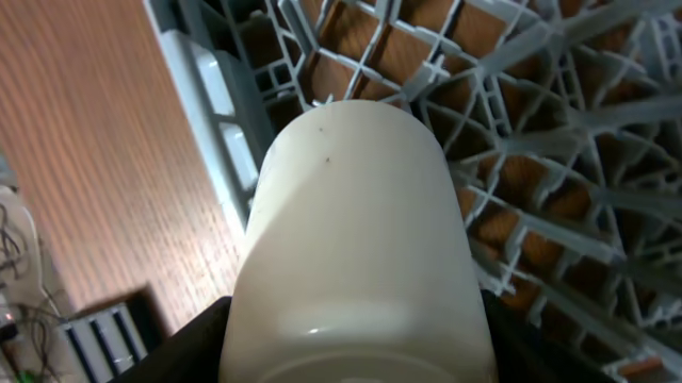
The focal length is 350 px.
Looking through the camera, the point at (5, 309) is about 121.2 cm away.
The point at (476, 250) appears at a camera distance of 24.0 cm.
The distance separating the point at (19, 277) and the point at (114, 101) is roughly 139.2 cm.
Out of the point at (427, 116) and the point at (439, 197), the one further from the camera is the point at (427, 116).
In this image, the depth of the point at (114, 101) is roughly 25.4 cm.
